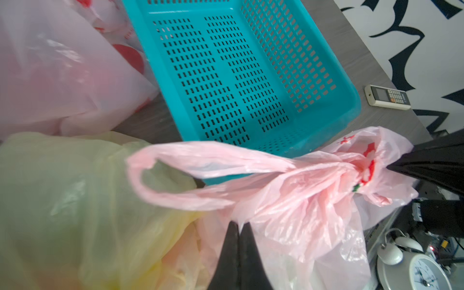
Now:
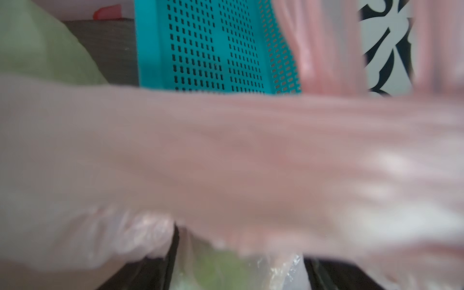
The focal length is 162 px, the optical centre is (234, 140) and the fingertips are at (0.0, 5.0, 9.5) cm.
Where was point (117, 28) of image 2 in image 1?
[149, 109]
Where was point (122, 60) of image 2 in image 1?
[163, 130]
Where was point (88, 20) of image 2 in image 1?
[130, 116]
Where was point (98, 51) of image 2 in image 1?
[145, 133]
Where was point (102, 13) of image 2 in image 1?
[139, 108]
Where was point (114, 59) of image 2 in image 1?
[156, 133]
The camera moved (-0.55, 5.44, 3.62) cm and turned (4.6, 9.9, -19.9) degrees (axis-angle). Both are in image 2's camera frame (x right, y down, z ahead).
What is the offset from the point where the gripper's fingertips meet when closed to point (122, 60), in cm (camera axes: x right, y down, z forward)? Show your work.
Match in image 1: (163, 130)
Lens distortion: small, but non-square pixels can throw off triangulation
Depth by eye ~ 19.5 cm
Right of the camera ~ -13.5 cm
Down from the camera ~ -9.1 cm
Offset = (right, down, depth) - fingertips = (-13.5, -9.1, 19.5) - (0.0, 5.0, 9.5) = (-13.5, -14.1, 10.0) cm
Between the fingers? no
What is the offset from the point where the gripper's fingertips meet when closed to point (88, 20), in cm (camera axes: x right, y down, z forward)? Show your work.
Match in image 1: (130, 116)
Lens distortion: small, but non-square pixels can throw off triangulation
Depth by eye ~ 18.4 cm
Right of the camera ~ -16.7 cm
Down from the camera ~ -12.8 cm
Offset = (right, down, depth) - fingertips = (-16.7, -12.8, 18.4) - (0.0, 5.0, 9.5) = (-16.7, -17.8, 8.9) cm
Between the fingers? no
